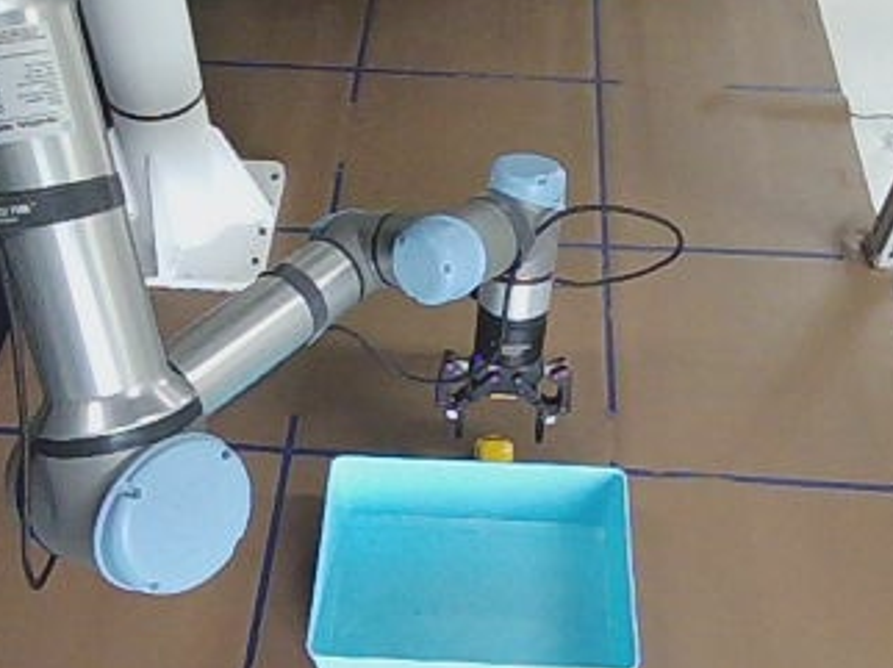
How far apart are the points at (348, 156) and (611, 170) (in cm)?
40.4
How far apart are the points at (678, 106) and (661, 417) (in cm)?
65.4
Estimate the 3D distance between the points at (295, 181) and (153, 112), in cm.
30.8
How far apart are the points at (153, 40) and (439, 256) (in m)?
0.539
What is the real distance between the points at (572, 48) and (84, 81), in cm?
133.2
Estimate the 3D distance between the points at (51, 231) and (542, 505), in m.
0.680
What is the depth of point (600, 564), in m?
1.158
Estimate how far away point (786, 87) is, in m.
1.689
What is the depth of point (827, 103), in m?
1.650
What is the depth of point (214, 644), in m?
1.106
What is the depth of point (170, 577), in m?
0.706
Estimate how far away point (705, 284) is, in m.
1.421
